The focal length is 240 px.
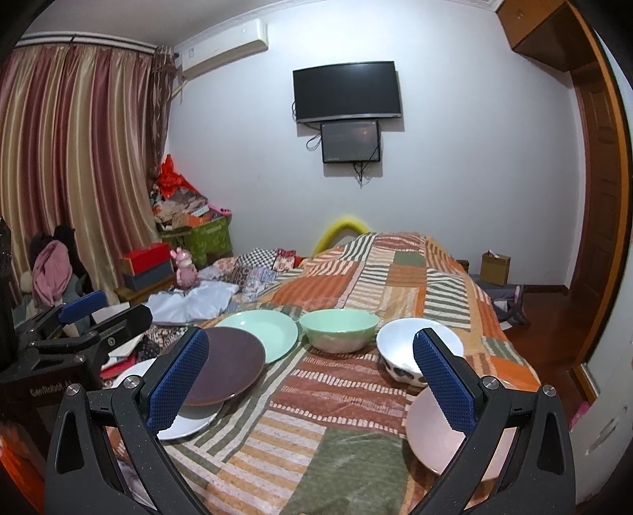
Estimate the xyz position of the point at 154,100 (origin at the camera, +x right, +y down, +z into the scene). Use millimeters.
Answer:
(-1417, -1486, 1519)

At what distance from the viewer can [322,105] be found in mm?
1427

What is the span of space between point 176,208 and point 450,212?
2.137 meters

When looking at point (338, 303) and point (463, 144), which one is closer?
point (338, 303)

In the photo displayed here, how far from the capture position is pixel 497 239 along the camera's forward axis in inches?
56.61

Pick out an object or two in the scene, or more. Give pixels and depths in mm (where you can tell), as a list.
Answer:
- TV [346, 91]: 1345 mm
- white bowl [407, 349]
- bed [395, 277]: 676 mm
- red box [144, 258]: 1047 mm
- pink plate [439, 432]: 208 mm
- green crate [205, 238]: 1706 mm

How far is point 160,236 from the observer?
5.505 ft

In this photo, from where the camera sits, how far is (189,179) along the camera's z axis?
2.003 m

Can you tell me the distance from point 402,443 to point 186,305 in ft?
3.006

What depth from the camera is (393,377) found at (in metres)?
0.322

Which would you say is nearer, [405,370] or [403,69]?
[405,370]

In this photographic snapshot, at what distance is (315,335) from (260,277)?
0.864 m

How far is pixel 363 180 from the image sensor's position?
1.610 metres

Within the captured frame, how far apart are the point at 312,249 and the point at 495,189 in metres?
1.504

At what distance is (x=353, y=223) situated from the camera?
1719 mm

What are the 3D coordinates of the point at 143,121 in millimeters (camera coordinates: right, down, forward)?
(-1468, -1251, 1527)

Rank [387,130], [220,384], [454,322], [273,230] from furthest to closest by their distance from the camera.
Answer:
[273,230] → [387,130] → [454,322] → [220,384]

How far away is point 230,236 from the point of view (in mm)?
2085
